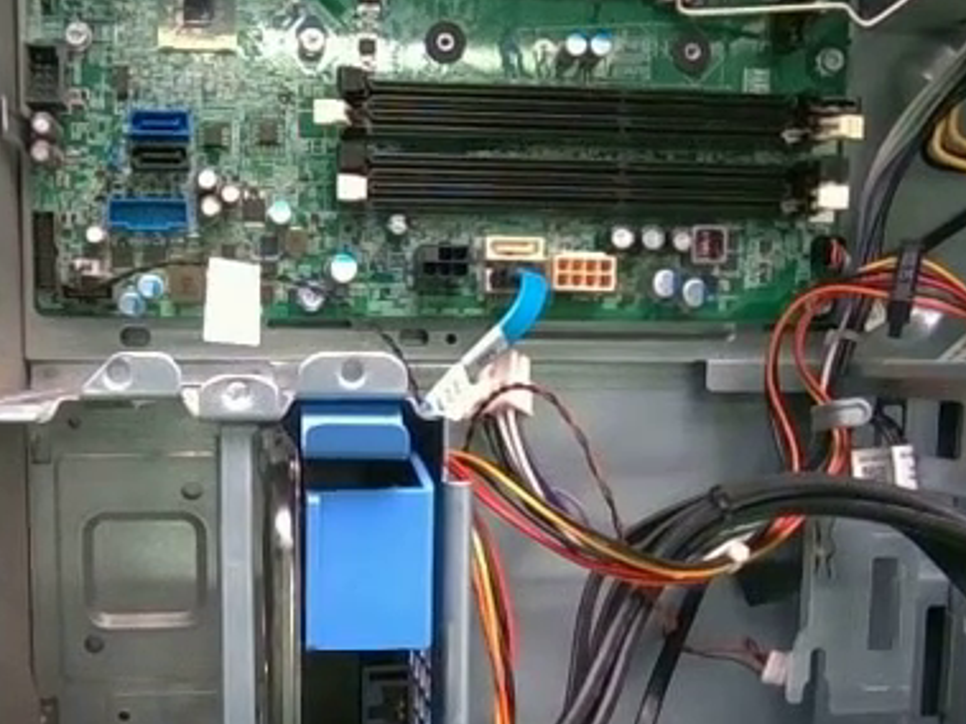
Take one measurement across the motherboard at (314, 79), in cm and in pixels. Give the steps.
True size ≈ 25.1 cm
Opposite edges: (26, 79), (844, 79)
Size in the image = 844 - 26 = 818 px
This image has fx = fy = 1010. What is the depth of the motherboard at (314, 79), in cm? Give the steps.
Distance from the camera = focal length × true size / size in the image = 1010 × 25.1 / 818 = 31.0 cm
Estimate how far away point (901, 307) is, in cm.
28.3
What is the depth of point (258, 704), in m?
0.174
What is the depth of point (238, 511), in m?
0.169
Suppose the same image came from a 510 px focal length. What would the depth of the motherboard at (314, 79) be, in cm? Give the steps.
Distance from the camera = focal length × true size / size in the image = 510 × 25.1 / 818 = 15.6 cm
